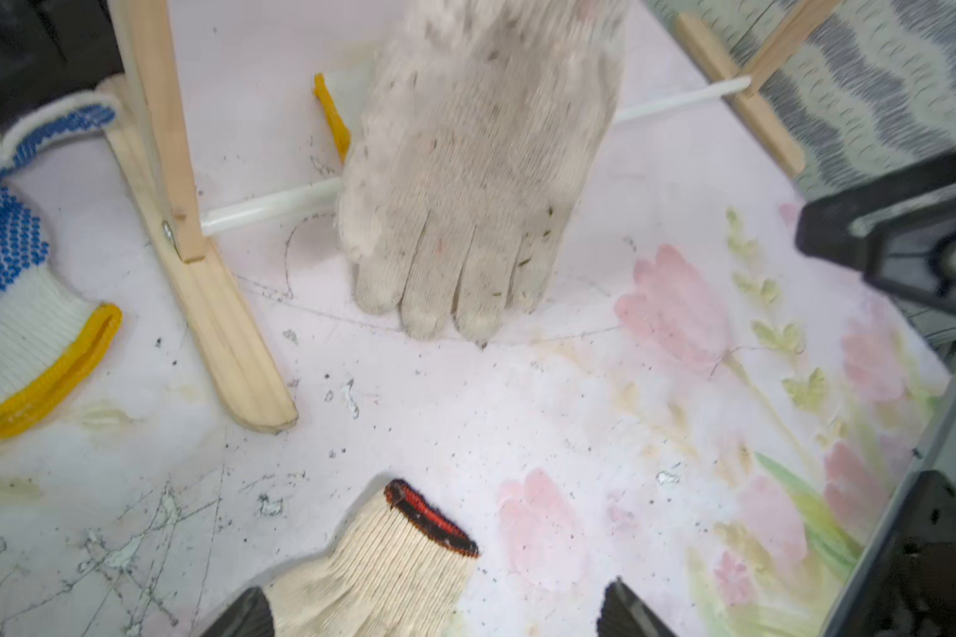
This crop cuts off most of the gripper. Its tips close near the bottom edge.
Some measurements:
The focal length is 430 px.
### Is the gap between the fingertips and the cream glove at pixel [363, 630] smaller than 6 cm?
no

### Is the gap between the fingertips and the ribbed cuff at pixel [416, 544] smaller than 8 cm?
no

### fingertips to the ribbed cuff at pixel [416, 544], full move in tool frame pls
1.0 cm left, then 9.1 cm down, then 10.0 cm forward

